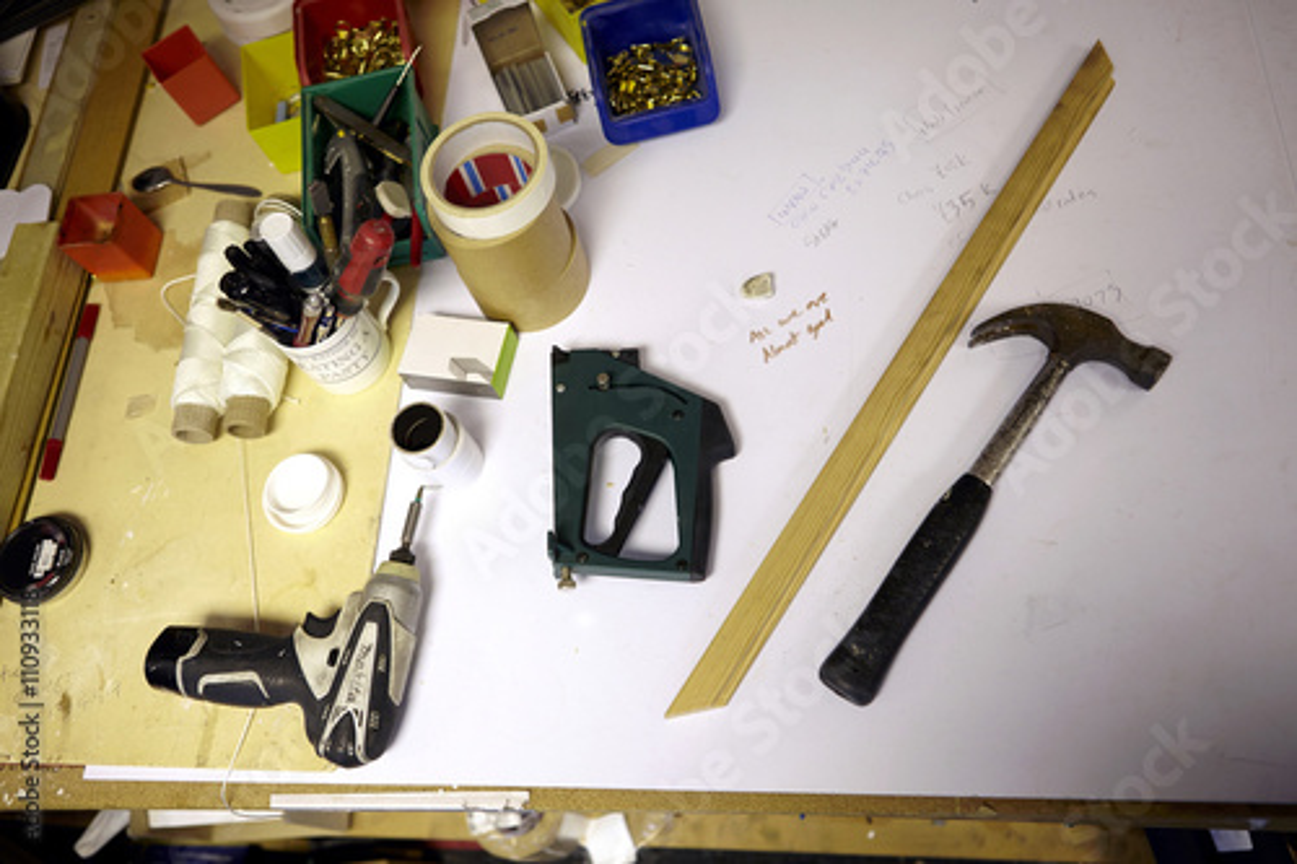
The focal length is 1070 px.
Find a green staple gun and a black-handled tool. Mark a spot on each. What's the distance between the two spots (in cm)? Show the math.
Green staple gun: at (660, 444), depth ≈ 80.1 cm
Black-handled tool: at (976, 486), depth ≈ 75.5 cm
Offset in the image plane ≈ 22.5 cm
Depth offset = 80.1 − 75.5 = 4.6 cm
Straight-line distance = √(offset in the image plane² + depth offset²) = √(22.5² + 4.6²) = 23.0 cm
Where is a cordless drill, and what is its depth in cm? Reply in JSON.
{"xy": [315, 662], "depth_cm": 76.0}
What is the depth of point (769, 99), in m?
0.923
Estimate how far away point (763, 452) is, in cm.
80.4
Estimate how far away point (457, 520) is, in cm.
82.6
